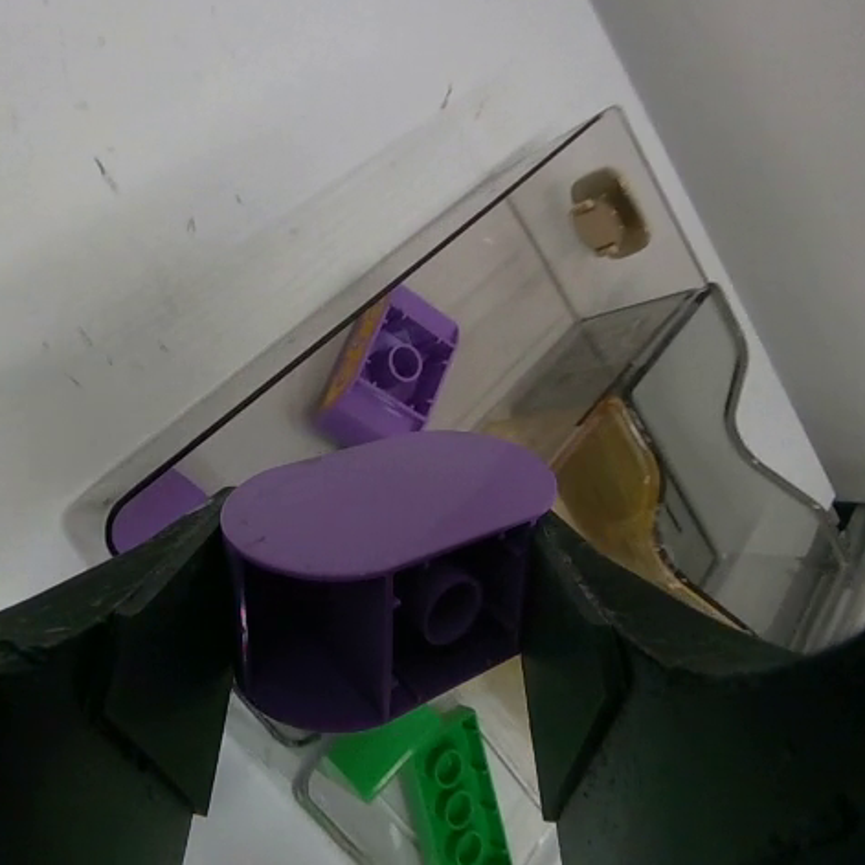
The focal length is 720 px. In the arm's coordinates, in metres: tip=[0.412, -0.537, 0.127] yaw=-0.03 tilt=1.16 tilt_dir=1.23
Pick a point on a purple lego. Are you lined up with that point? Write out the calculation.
Purple lego: at (379, 553)
Where the gripper would land if it went straight down: (380, 511)
Offset right in the image ≈ -0.020 m
Offset up in the image ≈ -0.010 m
Image right, in the arm's axes = (cos(yaw), sin(yaw)) = (cos(-0.03), sin(-0.03)) = (1.000, -0.030)
Image up, in the arm's axes = (-sin(yaw), cos(yaw)) = (0.030, 1.000)
Move = offset right × image right + offset up × image up = -0.020 × (1.000, -0.030) + (-0.010) × (0.030, 1.000) = (-0.020, -0.009) m
Target = tip + move = (0.412, -0.537) + (-0.020, -0.009) = (0.392, -0.546) m
Distance to move = √((-0.020)² + (-0.009)²) = 0.022 m
Lined up (within 0.02 m)? 0.022 ≥ 0.02, so no
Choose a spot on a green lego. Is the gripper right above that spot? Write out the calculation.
Green lego: at (449, 786)
Where the gripper would land if it went straight down: (380, 511)
Offset right in the image ≈ 0.089 m
Offset up in the image ≈ -0.089 m
Image right, in the arm's axes = (cos(yaw), sin(yaw)) = (cos(-0.03), sin(-0.03)) = (1.000, -0.030)
Image up, in the arm's axes = (-sin(yaw), cos(yaw)) = (0.030, 1.000)
Move = offset right × image right + offset up × image up = 0.089 × (1.000, -0.030) + (-0.089) × (0.030, 1.000) = (0.086, -0.092) m
Target = tip + move = (0.412, -0.537) + (0.086, -0.092) = (0.498, -0.629) m
Distance to move = √(0.086² + (-0.092)²) = 0.126 m
Lined up (within 0.02 m)? 0.126 ≥ 0.02, so no
